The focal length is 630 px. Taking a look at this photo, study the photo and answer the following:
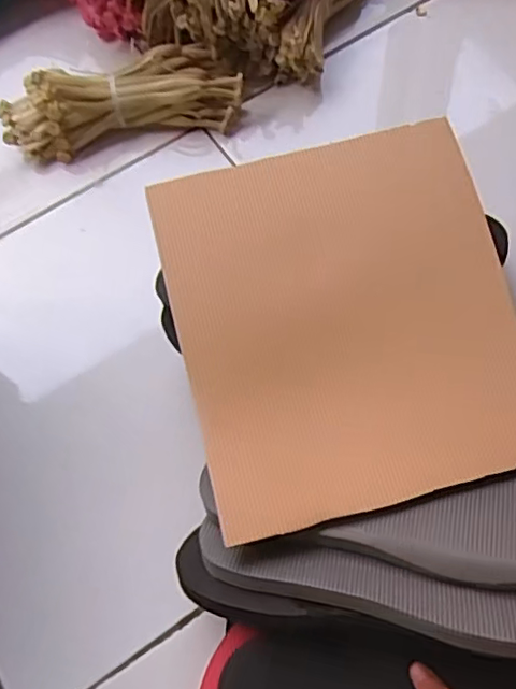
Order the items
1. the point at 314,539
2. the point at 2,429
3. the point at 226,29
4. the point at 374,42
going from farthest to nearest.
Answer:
the point at 374,42 > the point at 226,29 > the point at 2,429 > the point at 314,539

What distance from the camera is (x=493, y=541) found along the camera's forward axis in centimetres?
39.1

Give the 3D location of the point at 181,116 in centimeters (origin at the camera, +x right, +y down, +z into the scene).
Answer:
(-7.7, -22.8, 63.6)

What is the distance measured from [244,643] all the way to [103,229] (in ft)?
1.30

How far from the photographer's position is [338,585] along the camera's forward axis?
39.5 centimetres

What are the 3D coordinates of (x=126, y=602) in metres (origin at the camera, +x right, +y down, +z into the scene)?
(-0.104, 0.203, 0.495)

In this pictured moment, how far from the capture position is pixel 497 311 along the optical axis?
452 millimetres

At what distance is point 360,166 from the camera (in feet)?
1.53

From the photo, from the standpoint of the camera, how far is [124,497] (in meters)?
0.53

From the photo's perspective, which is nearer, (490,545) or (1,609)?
(490,545)

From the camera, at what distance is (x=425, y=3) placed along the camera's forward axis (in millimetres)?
695

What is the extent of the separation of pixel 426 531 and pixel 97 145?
487 millimetres

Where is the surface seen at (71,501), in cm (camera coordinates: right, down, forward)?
(-15.4, 13.0, 52.4)

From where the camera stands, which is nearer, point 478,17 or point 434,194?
point 434,194

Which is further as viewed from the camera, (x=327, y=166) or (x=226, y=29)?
(x=226, y=29)

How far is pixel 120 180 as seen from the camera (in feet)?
2.10

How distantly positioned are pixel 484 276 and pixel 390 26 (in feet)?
1.23

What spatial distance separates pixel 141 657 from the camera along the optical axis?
464mm

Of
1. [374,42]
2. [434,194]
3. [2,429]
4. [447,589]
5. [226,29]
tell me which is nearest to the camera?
[447,589]

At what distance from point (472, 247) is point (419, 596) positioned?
246 mm

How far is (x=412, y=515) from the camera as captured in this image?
41.0cm

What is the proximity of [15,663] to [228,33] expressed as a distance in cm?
58.2

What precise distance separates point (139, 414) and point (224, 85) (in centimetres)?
33.2
